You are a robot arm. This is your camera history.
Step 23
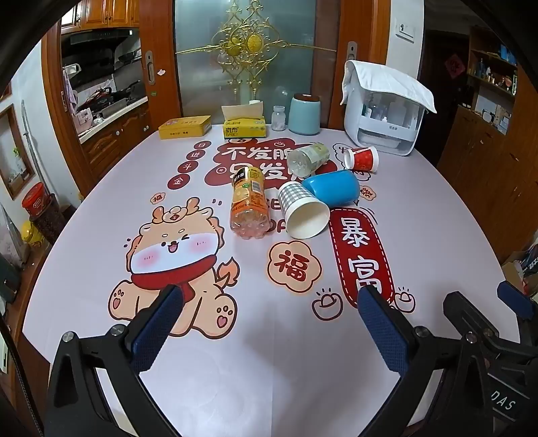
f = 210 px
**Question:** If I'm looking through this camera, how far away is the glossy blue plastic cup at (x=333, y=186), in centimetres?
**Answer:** 35.5 cm or so.

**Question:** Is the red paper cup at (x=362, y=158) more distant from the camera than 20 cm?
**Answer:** Yes

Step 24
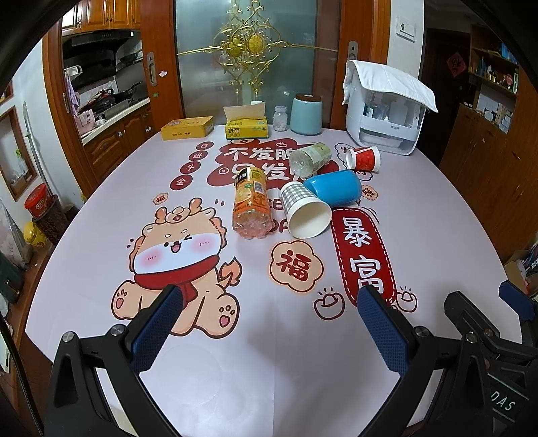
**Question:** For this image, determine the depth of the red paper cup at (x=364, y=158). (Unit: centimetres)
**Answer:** The depth is 45.7 cm.

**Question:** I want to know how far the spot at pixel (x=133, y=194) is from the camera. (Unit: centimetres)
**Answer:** Its depth is about 42.5 cm.

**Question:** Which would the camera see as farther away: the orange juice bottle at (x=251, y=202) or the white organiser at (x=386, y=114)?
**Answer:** That's the white organiser.

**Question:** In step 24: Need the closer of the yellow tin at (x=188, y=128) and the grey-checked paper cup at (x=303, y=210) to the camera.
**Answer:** That would be the grey-checked paper cup.

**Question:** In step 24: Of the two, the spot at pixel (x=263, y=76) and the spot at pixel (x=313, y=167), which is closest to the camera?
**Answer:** The closer one is the spot at pixel (x=313, y=167).

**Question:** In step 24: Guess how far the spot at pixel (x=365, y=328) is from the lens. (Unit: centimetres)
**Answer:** It's 23.2 cm away.

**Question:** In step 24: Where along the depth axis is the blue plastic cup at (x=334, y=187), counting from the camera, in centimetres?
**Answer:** It's 35.5 cm away.

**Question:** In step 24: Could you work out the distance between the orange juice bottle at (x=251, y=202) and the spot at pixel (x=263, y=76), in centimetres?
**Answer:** They're about 60.9 cm apart.

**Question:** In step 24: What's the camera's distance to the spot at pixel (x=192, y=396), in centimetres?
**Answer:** Maybe 17.1 cm.

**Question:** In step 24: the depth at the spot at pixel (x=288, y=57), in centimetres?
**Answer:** It's 55.9 cm away.

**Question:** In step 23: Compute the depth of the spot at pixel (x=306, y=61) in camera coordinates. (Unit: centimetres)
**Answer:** Roughly 56.9 cm.

